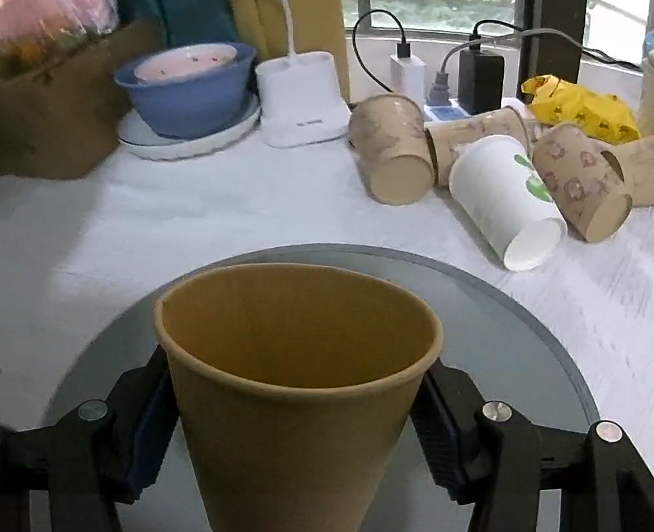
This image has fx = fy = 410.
Prompt: Figure out the depth difference between the spot at (39, 187) and the closer spot at (153, 531)
Roughly is fine.
Response: ~23 centimetres

Prompt: depth of the spot at (14, 236)
Roughly is fine.
Response: ~32 centimetres

Prompt: What's the length of the vector from the spot at (147, 16) to the spot at (264, 30)? Roughly is fine.
Response: ~19 centimetres

Prompt: depth of the spot at (264, 30)
Roughly is fine.
Response: ~42 centimetres

